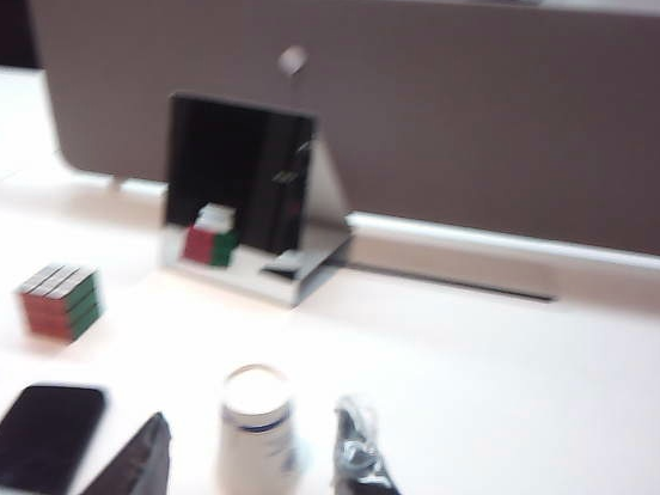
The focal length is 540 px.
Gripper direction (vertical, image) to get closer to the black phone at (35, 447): down.
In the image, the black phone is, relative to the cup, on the left.
